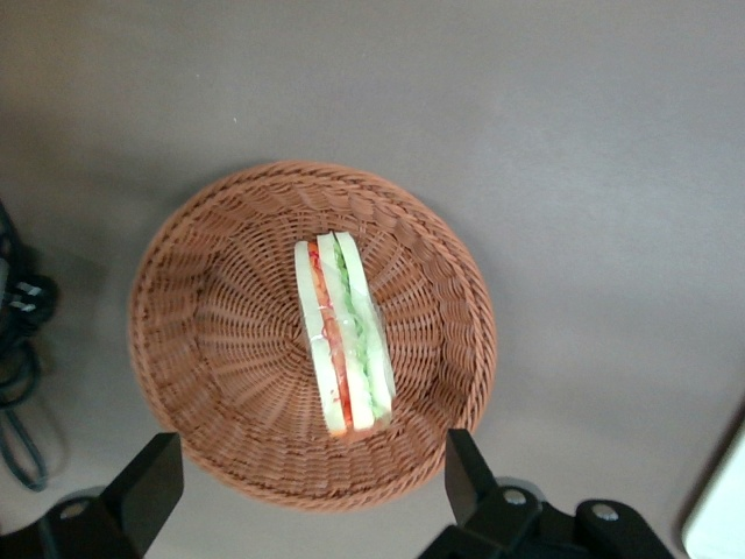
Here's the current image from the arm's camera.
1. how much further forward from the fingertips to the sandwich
5.5 inches
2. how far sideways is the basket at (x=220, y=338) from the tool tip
left 4.9 inches
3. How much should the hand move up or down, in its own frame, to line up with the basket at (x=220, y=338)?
down 1.3 inches
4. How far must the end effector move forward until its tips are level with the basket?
9.3 inches
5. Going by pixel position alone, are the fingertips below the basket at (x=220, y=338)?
yes
